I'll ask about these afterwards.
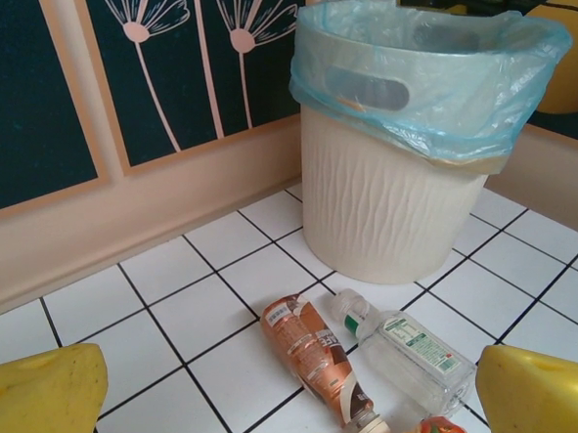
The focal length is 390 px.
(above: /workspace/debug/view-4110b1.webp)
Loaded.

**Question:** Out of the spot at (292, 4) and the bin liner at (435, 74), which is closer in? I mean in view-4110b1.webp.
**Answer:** bin liner at (435, 74)

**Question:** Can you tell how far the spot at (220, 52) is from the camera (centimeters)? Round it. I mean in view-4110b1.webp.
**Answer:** 53

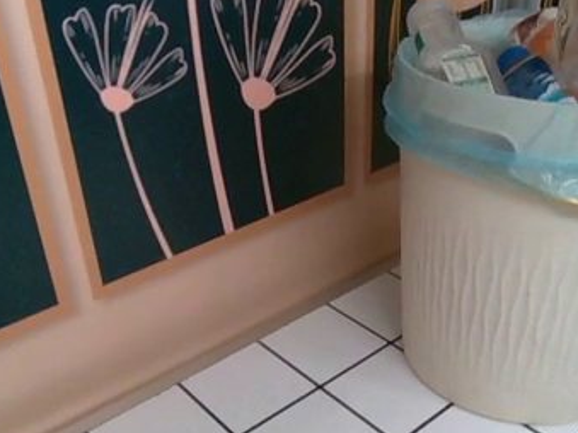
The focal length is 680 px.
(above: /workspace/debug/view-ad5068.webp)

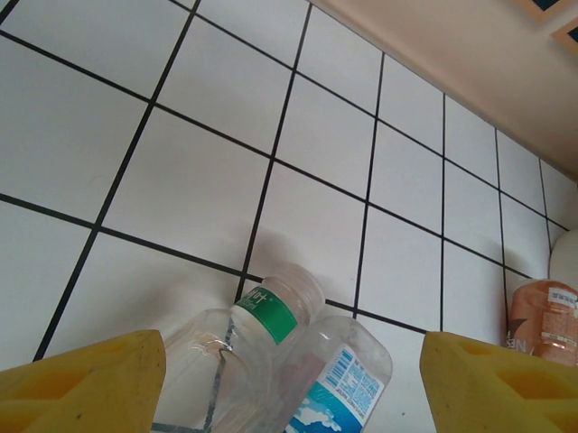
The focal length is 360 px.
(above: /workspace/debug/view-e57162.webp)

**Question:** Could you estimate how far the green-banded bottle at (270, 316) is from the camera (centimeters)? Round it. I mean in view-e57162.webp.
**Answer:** 20

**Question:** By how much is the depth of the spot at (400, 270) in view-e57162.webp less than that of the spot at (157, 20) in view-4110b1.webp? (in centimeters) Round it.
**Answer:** 13

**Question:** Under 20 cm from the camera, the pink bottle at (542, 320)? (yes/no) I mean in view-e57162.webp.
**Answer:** no

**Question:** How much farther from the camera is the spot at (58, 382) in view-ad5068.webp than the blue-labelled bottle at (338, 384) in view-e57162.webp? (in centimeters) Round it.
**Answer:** 41

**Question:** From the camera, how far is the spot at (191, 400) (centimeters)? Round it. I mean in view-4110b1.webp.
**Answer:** 39

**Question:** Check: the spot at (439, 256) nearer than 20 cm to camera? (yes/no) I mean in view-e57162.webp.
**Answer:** no

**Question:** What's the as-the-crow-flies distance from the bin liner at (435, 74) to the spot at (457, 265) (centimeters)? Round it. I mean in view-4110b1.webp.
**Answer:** 31

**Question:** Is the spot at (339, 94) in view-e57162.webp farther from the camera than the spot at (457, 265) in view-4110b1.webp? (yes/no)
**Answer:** no

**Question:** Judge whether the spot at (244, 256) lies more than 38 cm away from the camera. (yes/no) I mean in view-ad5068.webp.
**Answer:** yes

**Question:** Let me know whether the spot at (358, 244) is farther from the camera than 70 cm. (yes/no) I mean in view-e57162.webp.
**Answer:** no

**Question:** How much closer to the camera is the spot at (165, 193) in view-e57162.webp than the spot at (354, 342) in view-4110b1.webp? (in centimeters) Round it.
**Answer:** 20

